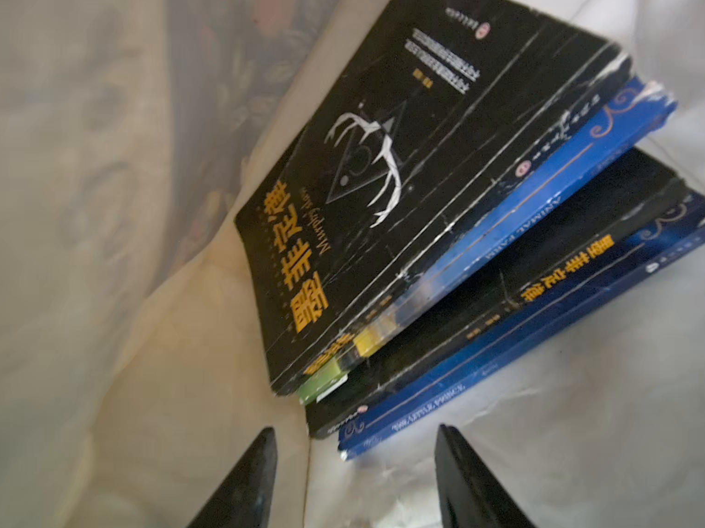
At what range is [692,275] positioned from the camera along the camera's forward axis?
4.37 inches

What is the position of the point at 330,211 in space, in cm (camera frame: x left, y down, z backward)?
(1.3, -2.8, -18.1)

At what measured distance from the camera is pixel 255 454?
80 millimetres

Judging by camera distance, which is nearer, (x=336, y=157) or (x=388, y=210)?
(x=388, y=210)

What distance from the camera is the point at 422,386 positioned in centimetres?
15.6

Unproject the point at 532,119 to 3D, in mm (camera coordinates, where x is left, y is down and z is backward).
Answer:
(-66, -49, -110)

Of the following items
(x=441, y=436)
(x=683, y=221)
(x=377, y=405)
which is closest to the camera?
(x=441, y=436)

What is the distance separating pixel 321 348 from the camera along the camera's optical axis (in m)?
0.16

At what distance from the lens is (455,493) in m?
0.08

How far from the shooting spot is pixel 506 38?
12.4 cm

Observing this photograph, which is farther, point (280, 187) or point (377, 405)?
point (280, 187)

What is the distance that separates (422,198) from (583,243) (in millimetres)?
65

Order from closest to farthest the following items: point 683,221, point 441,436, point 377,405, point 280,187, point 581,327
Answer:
point 441,436
point 683,221
point 581,327
point 377,405
point 280,187

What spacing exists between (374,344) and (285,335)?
0.177 feet

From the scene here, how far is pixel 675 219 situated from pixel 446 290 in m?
0.09

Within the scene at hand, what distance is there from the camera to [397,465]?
16.8cm

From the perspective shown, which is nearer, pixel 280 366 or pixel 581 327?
pixel 581 327

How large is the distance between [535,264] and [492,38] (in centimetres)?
9.0

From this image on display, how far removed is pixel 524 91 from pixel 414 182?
0.173 ft

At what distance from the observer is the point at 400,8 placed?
17.4 centimetres

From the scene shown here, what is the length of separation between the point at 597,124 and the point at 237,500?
148mm

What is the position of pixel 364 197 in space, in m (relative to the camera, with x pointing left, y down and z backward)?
(-0.006, -0.033, -0.165)

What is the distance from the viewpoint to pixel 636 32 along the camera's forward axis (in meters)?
0.15
